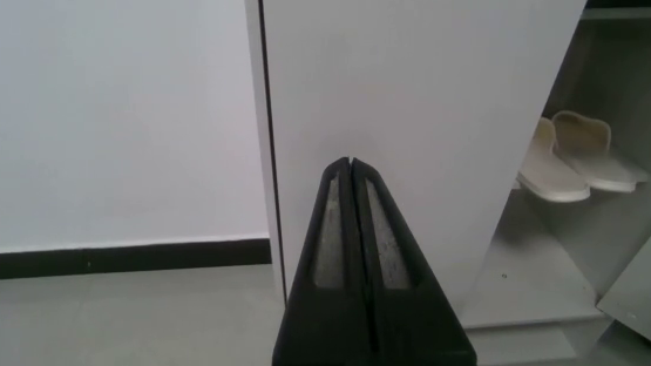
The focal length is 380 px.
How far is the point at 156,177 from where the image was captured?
2.110ft

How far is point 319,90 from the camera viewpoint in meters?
0.291

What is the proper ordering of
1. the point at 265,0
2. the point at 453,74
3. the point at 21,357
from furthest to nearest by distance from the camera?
the point at 21,357, the point at 453,74, the point at 265,0

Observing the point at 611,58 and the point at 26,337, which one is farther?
the point at 26,337

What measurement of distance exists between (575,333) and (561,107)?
37.6 cm

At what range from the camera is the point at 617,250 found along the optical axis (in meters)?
0.539

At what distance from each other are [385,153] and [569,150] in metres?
0.315

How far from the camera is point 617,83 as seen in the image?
534 millimetres

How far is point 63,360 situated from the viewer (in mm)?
631

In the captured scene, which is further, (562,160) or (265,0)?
(562,160)

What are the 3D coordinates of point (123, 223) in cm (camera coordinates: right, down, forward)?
(-36.8, 7.4, 69.4)

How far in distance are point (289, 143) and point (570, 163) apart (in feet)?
1.227

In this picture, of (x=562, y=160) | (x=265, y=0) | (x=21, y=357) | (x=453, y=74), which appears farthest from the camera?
(x=21, y=357)

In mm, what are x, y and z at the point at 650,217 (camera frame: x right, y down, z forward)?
(408, 44, 487)

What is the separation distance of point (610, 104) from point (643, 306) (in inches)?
10.88

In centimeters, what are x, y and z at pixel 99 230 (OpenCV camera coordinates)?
(-41.7, 8.7, 69.8)

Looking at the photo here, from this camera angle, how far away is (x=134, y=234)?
70.8cm

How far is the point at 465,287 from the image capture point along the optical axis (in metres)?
0.474

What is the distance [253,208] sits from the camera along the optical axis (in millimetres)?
704

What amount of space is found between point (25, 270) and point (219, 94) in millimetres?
541

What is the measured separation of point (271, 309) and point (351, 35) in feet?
1.833

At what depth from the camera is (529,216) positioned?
71.1 centimetres

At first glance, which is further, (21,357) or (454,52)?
(21,357)
